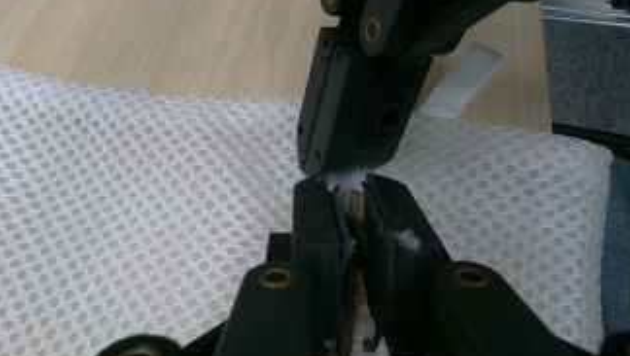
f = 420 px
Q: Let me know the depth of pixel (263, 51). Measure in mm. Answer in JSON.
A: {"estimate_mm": 156}
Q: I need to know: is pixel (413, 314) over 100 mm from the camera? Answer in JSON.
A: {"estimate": false}
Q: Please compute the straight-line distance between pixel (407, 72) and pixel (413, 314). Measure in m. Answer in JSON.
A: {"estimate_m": 0.054}
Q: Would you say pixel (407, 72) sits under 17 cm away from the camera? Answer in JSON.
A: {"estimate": true}
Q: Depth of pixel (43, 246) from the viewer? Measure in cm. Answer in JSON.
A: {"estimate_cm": 12.1}
